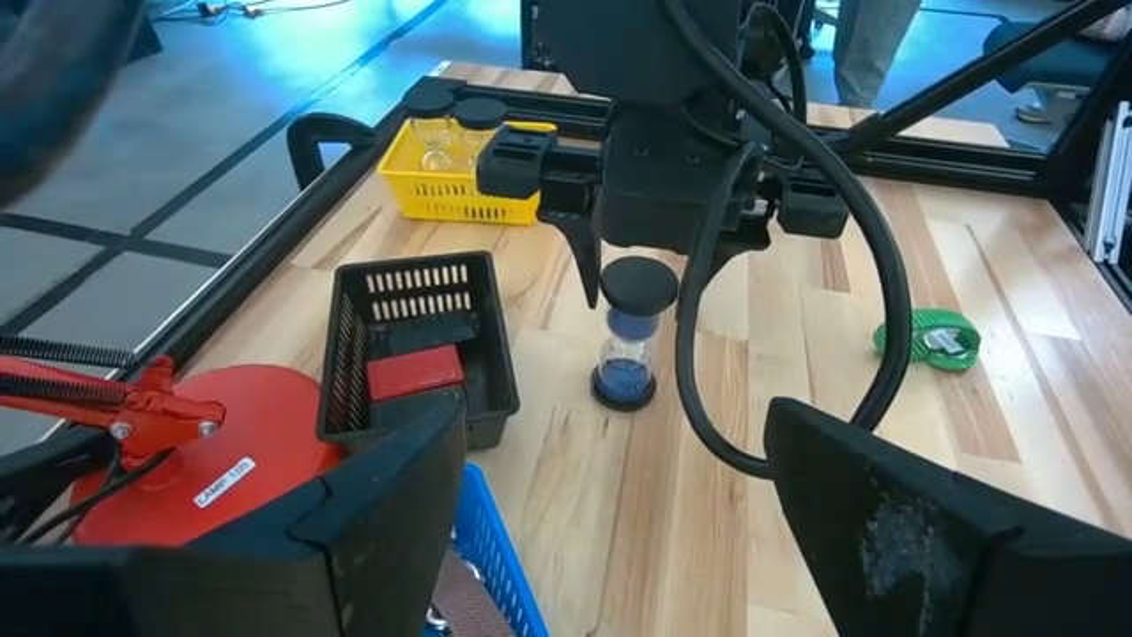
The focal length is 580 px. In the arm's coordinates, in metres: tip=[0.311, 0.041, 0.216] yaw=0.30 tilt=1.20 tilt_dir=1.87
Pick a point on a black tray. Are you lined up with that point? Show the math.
Black tray: at (427, 345)
Where the gripper would land if lowered vertically: below the picture
Gap right in the picture: about -0.112 m
Gap up in the picture: about 0.229 m
Picture right, in the arm's axes = (cos(yaw), sin(yaw)) = (cos(0.30), sin(0.30)) = (0.955, 0.296)
Picture up, in the arm's axes = (-sin(yaw), cos(yaw)) = (-0.296, 0.955)
Move = gap right * picture right + gap up * picture up = -0.112 * (0.955, 0.296) + 0.229 * (-0.296, 0.955) = (-0.175, 0.186) m
New position = tip + move = (0.311, 0.041) + (-0.175, 0.186) = (0.136, 0.227) m
Length of the move = sqrt((-0.175)^2 + 0.186^2) = 0.255 m
Lined up (within 0.02 m)? 0.255 >= 0.02, so no
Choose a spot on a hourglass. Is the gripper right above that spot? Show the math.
Hourglass: at (625, 345)
Where the gripper would land if lowered vertically: below the picture
Gap right in the picture: about 0.024 m
Gap up in the picture: about 0.188 m
Picture right, in the arm's axes = (cos(yaw), sin(yaw)) = (cos(0.30), sin(0.30)) = (0.955, 0.296)
Picture up, in the arm's axes = (-sin(yaw), cos(yaw)) = (-0.296, 0.955)
Move = gap right * picture right + gap up * picture up = 0.024 * (0.955, 0.296) + 0.188 * (-0.296, 0.955) = (-0.033, 0.187) m
New position = tip + move = (0.311, 0.041) + (-0.033, 0.187) = (0.278, 0.228) m
Length of the move = sqrt((-0.033)^2 + 0.187^2) = 0.190 m
Lined up (within 0.02 m)? 0.190 >= 0.02, so no
